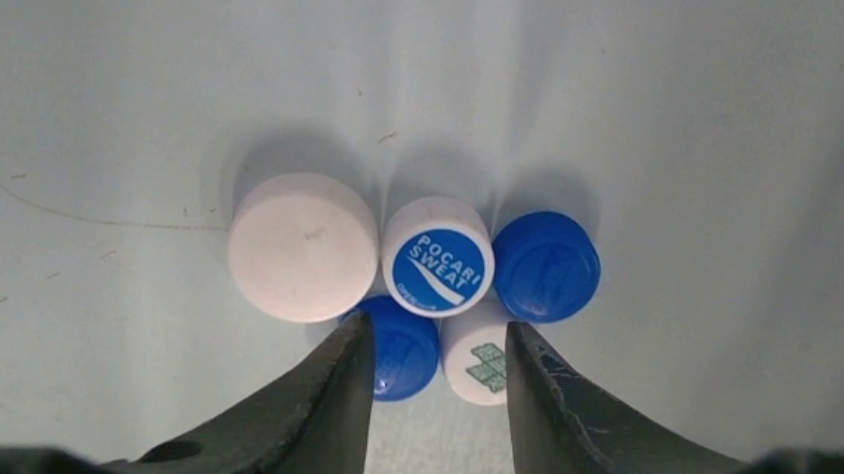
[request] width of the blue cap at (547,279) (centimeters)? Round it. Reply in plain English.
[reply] The physical width of the blue cap at (547,279) comes out to 3 cm.
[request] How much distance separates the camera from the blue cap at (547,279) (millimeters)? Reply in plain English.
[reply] Relative to the camera, the blue cap at (547,279) sits at a depth of 175 mm.
